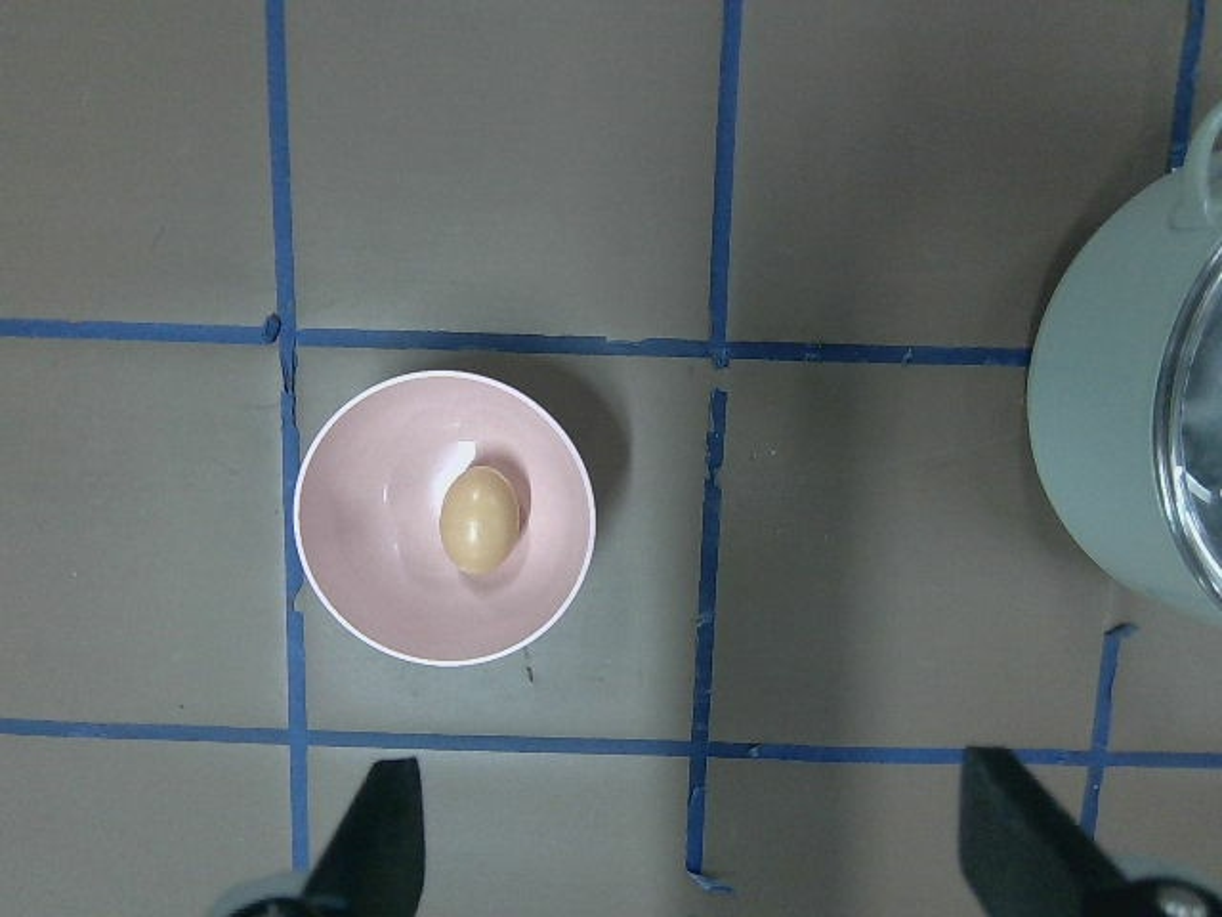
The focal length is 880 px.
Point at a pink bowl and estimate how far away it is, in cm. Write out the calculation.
Position in the image: (379, 469)
Opposite edges: (294, 518), (594, 518)
Size in the image = 594 − 294 = 300 px
Actual size ≈ 15.2 cm
Depth = focal length × actual size / size in the image = 880 × 15.2 / 300 = 44.6 cm
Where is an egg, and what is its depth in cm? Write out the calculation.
Position in the image: (482, 516)
Opposite edges: (479, 467), (479, 574)
Size in the image = 574 − 467 = 107 px
Actual size ≈ 5.8 cm
Depth = focal length × actual size / size in the image = 880 × 5.8 / 107 = 47.7 cm
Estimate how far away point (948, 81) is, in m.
0.47
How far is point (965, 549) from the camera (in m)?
0.51
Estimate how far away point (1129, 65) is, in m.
0.47
